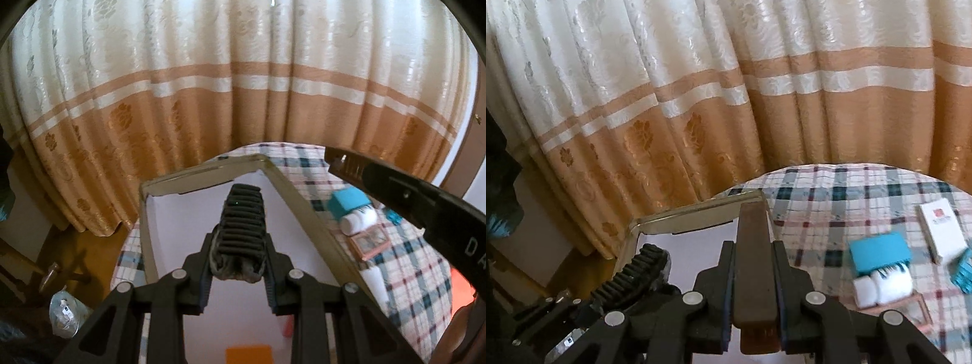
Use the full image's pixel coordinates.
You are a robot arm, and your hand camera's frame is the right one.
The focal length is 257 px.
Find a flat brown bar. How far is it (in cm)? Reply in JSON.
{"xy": [752, 262], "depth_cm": 9.9}
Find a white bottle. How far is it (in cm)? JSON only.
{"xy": [885, 284], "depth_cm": 20.0}
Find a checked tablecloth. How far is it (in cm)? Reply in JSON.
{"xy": [934, 270], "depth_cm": 21.9}
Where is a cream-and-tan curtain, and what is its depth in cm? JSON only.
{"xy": [747, 62], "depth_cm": 40.6}
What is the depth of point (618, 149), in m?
0.591
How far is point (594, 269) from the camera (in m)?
1.121
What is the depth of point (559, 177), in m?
0.783
